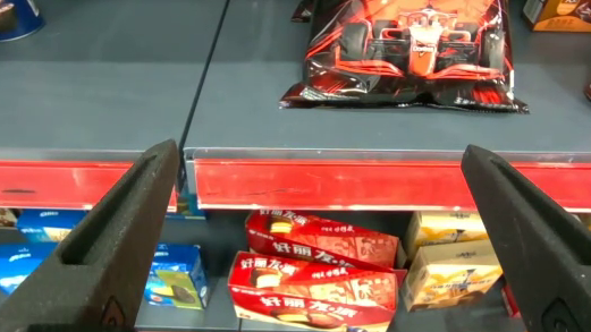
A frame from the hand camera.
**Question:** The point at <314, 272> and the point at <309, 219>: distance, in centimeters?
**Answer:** 8.3 centimeters.

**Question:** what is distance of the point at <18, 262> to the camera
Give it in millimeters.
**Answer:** 538 millimeters.

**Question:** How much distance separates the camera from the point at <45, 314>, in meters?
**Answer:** 0.064 meters.

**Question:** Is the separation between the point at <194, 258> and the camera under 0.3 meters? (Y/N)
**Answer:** N.

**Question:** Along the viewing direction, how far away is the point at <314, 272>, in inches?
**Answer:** 20.5 inches.

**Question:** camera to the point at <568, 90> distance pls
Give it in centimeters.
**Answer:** 33.7 centimeters.

